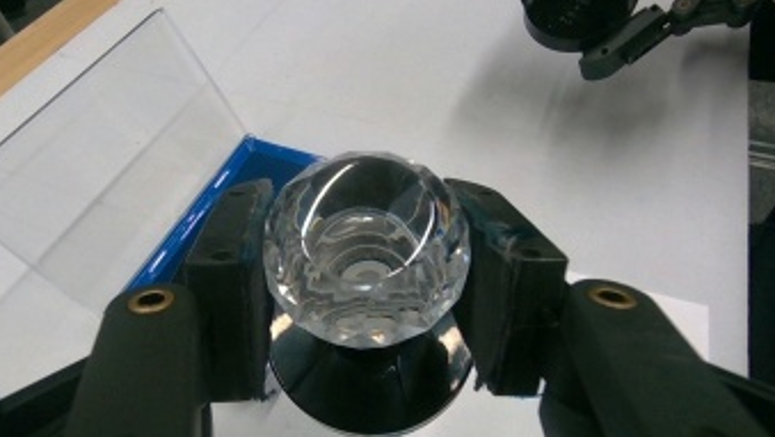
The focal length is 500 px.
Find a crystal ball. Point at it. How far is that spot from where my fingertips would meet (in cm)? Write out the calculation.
Where the fingertips would meet: pixel (354, 233), depth: about 10.8 cm
Crystal ball: pixel (396, 236), depth: about 9.1 cm
Ahead = object depth - fingertip depth = 9.1 - 10.8 = -1.7 cm
Right of the fingertips: about 0.7 cm
Down from the fingertips: about 0.1 cm
Straight-line distance = sqrt(ahead^2 + right^2 + down^2) = sqrt((-1.7)^2 + 0.7^2 + 0.1^2) = 1.8 cm
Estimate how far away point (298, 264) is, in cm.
8.9
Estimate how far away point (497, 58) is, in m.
0.352
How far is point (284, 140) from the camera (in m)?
0.322
